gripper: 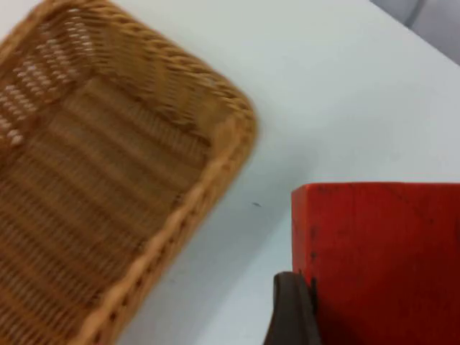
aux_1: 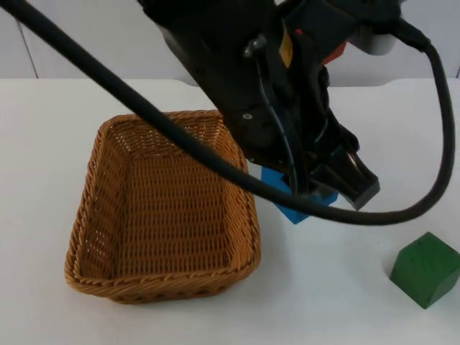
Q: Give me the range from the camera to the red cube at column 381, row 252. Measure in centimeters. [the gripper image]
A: 10.4 centimetres
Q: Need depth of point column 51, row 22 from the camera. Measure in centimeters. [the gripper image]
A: 33.0 centimetres
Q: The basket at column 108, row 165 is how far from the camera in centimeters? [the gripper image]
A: 35.0 centimetres
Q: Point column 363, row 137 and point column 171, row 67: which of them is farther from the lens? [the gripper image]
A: point column 363, row 137
